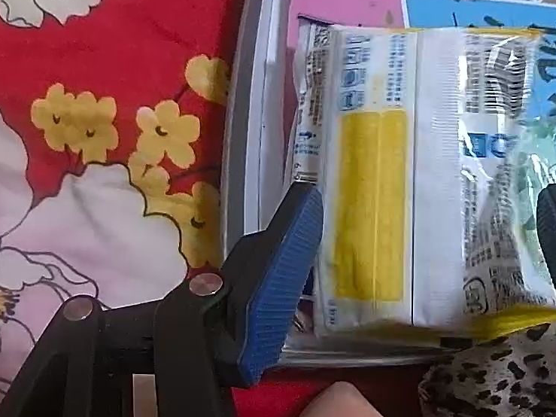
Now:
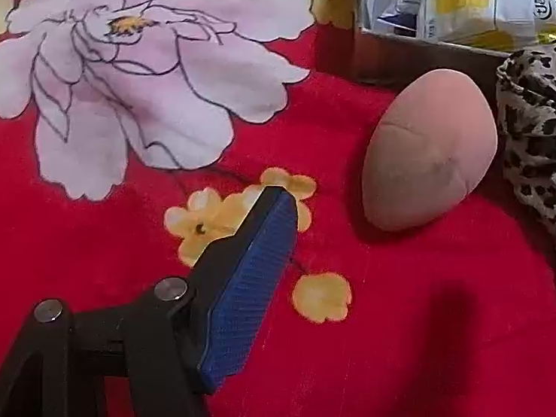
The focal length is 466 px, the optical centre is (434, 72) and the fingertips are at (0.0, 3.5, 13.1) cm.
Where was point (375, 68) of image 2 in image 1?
[272, 383]
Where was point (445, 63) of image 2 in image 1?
[353, 378]
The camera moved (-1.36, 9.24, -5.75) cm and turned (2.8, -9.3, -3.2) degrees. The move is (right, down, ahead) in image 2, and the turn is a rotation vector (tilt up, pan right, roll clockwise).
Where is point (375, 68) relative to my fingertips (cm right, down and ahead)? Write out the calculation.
Match in image 1: (272, 383)
Lens distortion: too large to triangulate
Depth ~ 17.2 cm
Right of the camera = (x - centre x) * depth / focal length = (375 - 434) * 17.2 / 466 = -2.2 cm
Down from the camera = (y - centre y) * depth / focal length = (68 - 72) * 17.2 / 466 = -0.1 cm
From the fingertips = (right, down, depth) - fingertips = (-2.2, -0.1, 17.2) - (0.0, 3.5, 13.1) = (-2.2, -3.6, 4.1) cm
Between the fingers? no
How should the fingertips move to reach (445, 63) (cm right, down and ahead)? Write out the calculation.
Match in image 1: (353, 378)
Lens distortion: too large to triangulate
Depth ~ 16.8 cm
Right of the camera = (x - centre x) * depth / focal length = (445 - 434) * 16.8 / 466 = 0.4 cm
Down from the camera = (y - centre y) * depth / focal length = (63 - 72) * 16.8 / 466 = -0.3 cm
From the fingertips = (right, down, depth) - fingertips = (0.4, -0.3, 16.8) - (0.0, 3.5, 13.1) = (0.4, -3.8, 3.7) cm
Between the fingers? no
